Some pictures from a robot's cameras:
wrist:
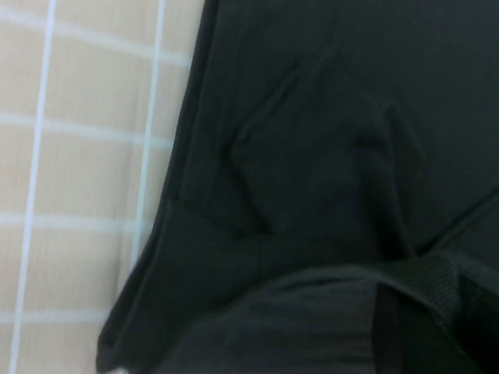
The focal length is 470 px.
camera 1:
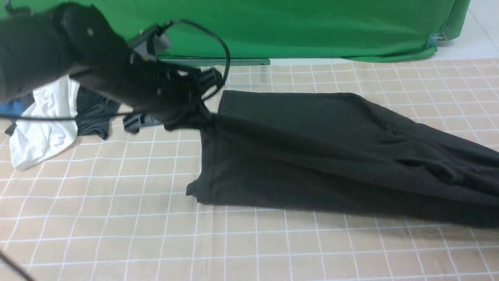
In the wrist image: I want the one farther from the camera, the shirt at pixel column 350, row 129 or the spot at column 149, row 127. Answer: The shirt at pixel column 350, row 129 is deeper.
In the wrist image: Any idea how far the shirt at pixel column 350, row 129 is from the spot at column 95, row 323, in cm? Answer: Around 18.2 centimeters.
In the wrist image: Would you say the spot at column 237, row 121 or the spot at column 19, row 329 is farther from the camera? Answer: That's the spot at column 237, row 121.
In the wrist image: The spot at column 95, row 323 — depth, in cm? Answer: Around 21.8 centimeters.
